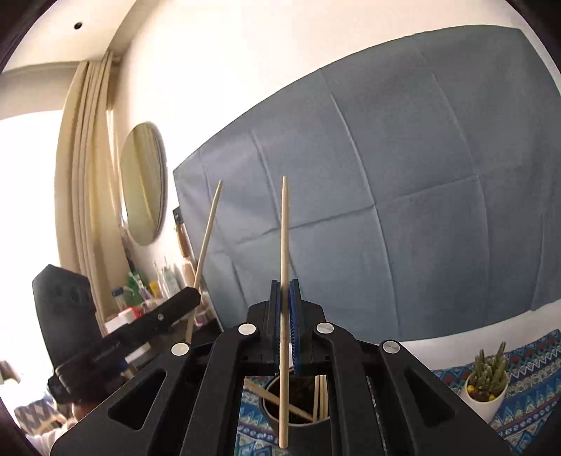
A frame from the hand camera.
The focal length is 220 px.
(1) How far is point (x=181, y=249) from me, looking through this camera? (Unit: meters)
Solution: About 0.691 m.
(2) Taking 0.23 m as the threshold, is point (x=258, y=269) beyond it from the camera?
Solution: Yes.
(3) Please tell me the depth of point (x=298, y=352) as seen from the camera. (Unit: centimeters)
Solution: About 7.1 cm.
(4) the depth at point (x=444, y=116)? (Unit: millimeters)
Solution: About 250 mm.
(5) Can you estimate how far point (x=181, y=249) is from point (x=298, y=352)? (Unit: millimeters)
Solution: About 710 mm.
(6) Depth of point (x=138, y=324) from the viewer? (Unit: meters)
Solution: About 0.120 m.
